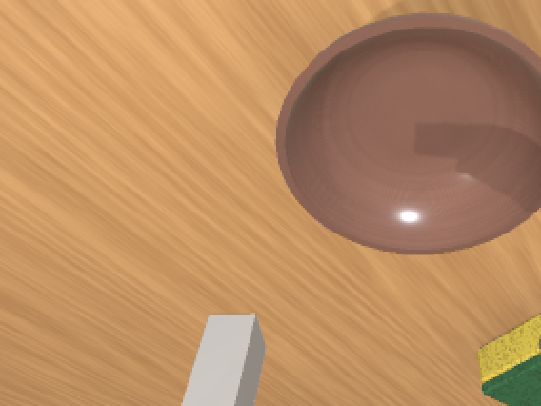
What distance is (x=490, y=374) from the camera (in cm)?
27.5

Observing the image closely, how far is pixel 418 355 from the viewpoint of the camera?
30.8cm

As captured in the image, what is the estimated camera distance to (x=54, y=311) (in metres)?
0.323

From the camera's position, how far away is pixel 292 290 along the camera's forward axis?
28.2cm

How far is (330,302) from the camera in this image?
284 millimetres

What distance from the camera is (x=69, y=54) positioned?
20.7 cm

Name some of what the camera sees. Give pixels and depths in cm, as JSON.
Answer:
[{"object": "bowl", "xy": [425, 134], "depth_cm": 19.6}]
